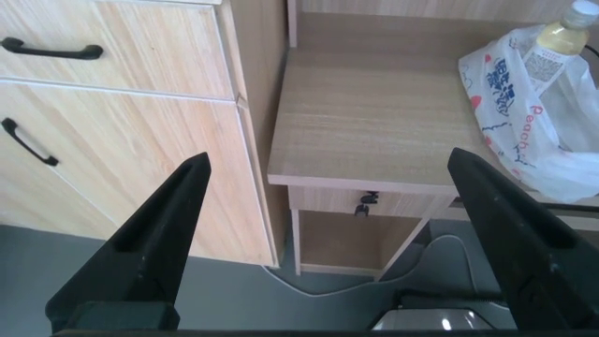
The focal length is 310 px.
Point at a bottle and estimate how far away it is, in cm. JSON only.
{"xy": [562, 38], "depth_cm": 45.8}
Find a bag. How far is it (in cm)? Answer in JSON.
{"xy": [539, 130], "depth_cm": 41.8}
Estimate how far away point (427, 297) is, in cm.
106.5
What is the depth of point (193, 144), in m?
0.517
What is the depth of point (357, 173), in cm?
49.0
